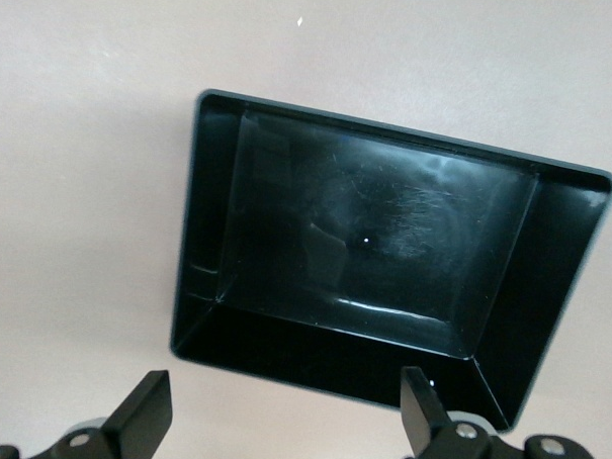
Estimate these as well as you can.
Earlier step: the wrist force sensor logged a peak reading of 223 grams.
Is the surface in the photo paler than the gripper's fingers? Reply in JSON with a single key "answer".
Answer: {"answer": "yes"}
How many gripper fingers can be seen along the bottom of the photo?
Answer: There are two gripper fingers in view.
Determine whether the tray @ (390, 263) is located at a distance greater than 260 millimeters from the camera.
Answer: yes
Taking depth into account, what's the distance between point (15, 298) and point (468, 284) in mm?
Answer: 549 millimeters
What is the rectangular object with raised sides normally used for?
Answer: Holding or carrying items
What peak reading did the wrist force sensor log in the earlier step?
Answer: The wrist force sensor logged a peak of 223 grams.
If I'm looking through this camera, how far away is point (468, 284) in mm?
Answer: 416 millimeters
Range to point (30, 34) in mm?
Answer: 405 millimeters
